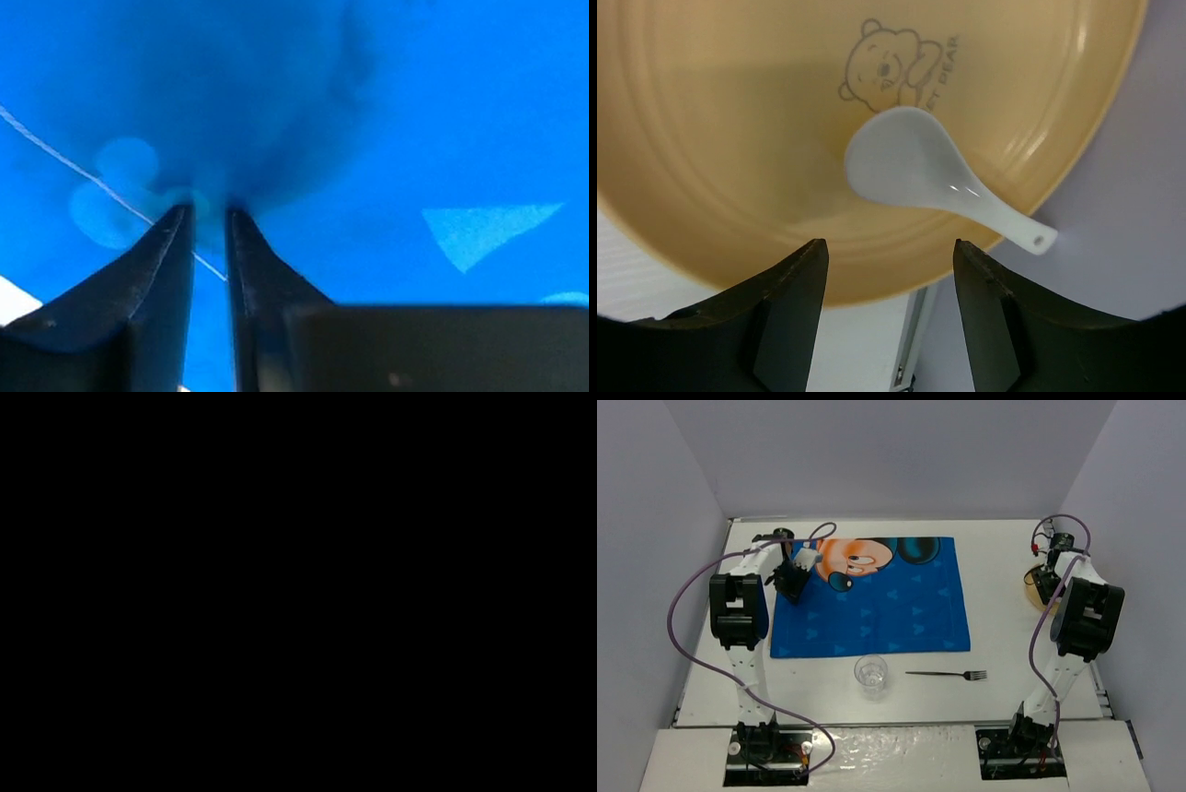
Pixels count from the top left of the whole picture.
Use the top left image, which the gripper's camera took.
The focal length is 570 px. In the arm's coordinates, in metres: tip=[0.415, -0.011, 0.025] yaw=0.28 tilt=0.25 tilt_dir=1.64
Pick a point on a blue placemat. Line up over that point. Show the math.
Blue placemat: pixel (497, 14)
Where the gripper would land: (210, 220)
Offset right in the image ≈ 0.058 m
Offset up in the image ≈ 0.059 m
Image right, in the arm's axes = (cos(yaw), sin(yaw)) = (cos(0.28), sin(0.28)) = (0.961, 0.276)
Image up, in the arm's axes = (-sin(yaw), cos(yaw)) = (-0.276, 0.961)
Move = offset right × image right + offset up × image up = 0.058 × (0.961, 0.276) + 0.059 × (-0.276, 0.961) = (0.039, 0.073) m
Target = tip + move = (0.415, -0.011) + (0.039, 0.073) = (0.454, 0.062) m
Length of the move = √(0.039² + 0.073²) = 0.083 m
Lined up before moving (within 0.02 m)? 0.083 ≥ 0.02, so no
